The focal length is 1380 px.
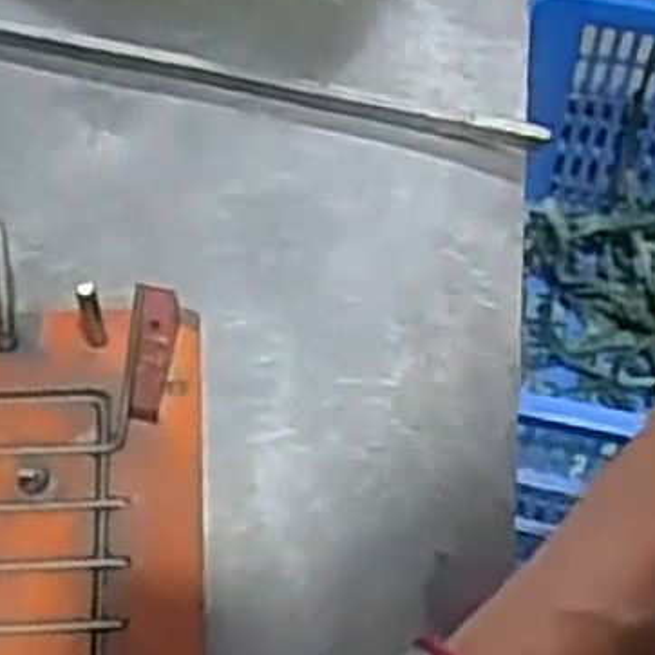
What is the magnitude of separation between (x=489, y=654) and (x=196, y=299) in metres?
0.186

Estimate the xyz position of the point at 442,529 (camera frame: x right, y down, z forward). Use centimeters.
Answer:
(3.8, 6.7, 47.4)

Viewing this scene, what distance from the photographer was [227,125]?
1.815 ft

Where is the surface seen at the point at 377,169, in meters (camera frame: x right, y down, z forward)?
(0.019, -0.062, 0.544)

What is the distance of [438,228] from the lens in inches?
21.04

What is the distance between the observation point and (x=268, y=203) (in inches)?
21.01

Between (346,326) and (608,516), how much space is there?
0.485 feet

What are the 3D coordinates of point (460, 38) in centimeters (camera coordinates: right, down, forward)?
(5.6, -12.1, 57.8)

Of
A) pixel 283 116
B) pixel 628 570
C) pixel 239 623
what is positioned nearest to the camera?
pixel 628 570

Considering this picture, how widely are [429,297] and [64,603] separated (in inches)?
6.76

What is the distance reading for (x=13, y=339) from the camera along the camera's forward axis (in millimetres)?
483

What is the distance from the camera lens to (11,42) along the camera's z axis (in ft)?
1.860

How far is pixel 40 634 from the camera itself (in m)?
0.436

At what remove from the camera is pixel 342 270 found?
0.521 meters

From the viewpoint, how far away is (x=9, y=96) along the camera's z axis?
561 millimetres

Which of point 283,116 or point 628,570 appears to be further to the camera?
point 283,116

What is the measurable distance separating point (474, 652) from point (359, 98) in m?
0.248

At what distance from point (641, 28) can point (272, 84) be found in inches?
26.09

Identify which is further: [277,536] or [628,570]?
[277,536]

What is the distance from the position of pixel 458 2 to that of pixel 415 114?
2.89 inches

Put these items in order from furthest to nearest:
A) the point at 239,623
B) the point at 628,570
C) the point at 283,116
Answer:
the point at 283,116, the point at 239,623, the point at 628,570

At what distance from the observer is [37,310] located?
0.512 meters
